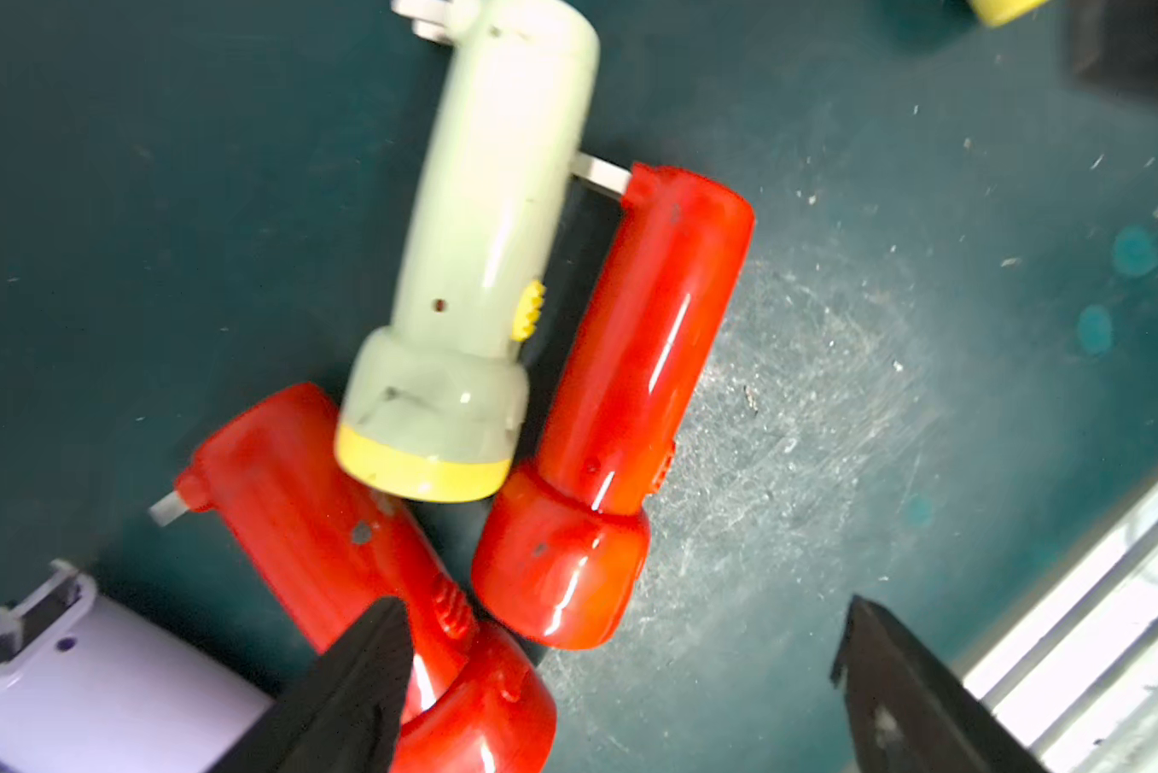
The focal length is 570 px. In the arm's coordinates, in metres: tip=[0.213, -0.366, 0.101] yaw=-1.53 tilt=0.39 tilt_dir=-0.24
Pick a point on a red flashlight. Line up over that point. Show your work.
Red flashlight: pixel (563, 547)
Going straight down, the gripper lands at: (602, 495)
Offset right in the picture ≈ -0.010 m
Offset up in the picture ≈ -0.011 m
Picture right, in the arm's axes = (cos(yaw), sin(yaw)) = (cos(-1.53), sin(-1.53)) = (0.041, -0.999)
Picture up, in the arm's axes = (-sin(yaw), cos(yaw)) = (0.999, 0.041)
Move = offset right · picture right + offset up · picture up = -0.010 · (0.041, -0.999) + (-0.011) · (0.999, 0.041) = (-0.011, 0.010) m
Goal = tip + move = (0.213, -0.366) + (-0.011, 0.010) = (0.202, -0.356) m
Length of the move = √((-0.011)² + 0.010²) = 0.015 m
Already lined up (within 0.02 m)? 0.015 < 0.02, so yes
